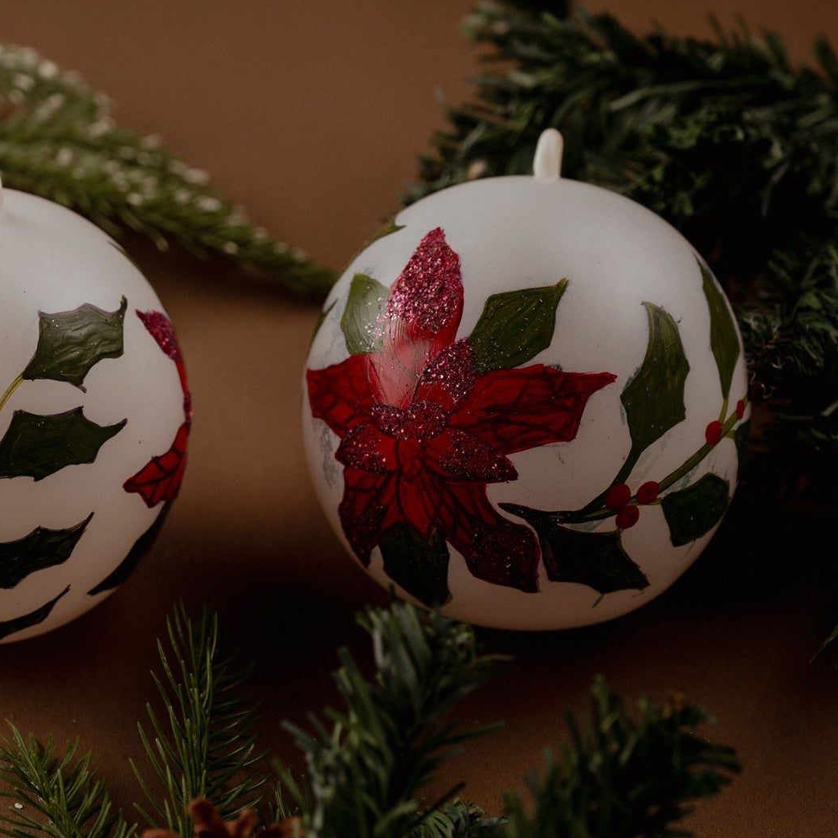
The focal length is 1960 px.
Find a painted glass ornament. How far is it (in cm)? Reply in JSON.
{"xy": [525, 401], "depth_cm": 33.4}
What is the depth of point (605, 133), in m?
0.42
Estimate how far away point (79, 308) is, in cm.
33.8
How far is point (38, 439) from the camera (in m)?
0.33
